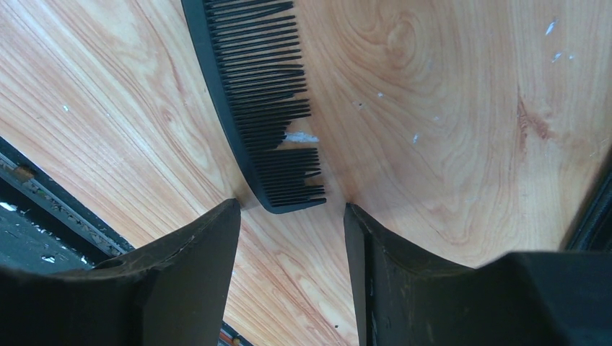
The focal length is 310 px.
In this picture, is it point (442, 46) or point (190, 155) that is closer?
point (442, 46)

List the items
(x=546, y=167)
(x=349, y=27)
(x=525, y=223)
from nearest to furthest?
1. (x=349, y=27)
2. (x=546, y=167)
3. (x=525, y=223)

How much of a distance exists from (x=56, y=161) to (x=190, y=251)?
0.101 meters

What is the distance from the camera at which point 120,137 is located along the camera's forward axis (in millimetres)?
132

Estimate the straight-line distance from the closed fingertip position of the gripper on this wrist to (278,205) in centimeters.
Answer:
0.6

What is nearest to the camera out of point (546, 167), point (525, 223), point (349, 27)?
point (349, 27)

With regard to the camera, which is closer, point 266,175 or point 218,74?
point 218,74

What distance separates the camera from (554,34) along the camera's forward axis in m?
0.100

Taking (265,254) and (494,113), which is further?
(265,254)

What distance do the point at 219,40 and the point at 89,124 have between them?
69 millimetres

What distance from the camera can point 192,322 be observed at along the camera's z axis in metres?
0.089

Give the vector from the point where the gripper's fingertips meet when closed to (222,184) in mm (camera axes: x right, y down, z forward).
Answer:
(-31, -12, -5)

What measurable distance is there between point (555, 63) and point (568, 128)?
0.098 ft

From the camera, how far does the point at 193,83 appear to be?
4.55 inches

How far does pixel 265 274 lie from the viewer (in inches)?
7.30

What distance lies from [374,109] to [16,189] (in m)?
0.186

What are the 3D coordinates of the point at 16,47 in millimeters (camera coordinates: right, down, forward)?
(-103, -45, 110)

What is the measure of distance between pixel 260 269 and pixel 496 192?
130 mm

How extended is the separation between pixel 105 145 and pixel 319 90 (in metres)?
0.096

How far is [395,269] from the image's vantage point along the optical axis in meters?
0.069

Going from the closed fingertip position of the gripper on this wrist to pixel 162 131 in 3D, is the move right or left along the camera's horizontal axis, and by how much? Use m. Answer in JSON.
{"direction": "left", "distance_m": 0.053}

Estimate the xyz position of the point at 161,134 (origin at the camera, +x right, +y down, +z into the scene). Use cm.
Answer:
(-5.9, -1.5, 13.0)

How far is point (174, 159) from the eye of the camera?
137 millimetres

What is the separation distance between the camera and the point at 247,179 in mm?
140

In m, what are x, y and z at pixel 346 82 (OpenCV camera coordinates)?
(0.016, -0.032, 0.113)

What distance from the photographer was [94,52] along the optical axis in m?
0.110

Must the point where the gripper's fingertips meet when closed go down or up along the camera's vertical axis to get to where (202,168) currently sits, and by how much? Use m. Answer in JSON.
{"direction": "up", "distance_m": 0.019}
